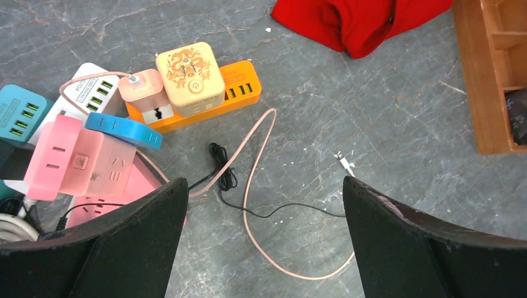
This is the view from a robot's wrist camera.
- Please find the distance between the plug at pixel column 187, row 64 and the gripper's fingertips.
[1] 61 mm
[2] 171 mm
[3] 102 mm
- [2]
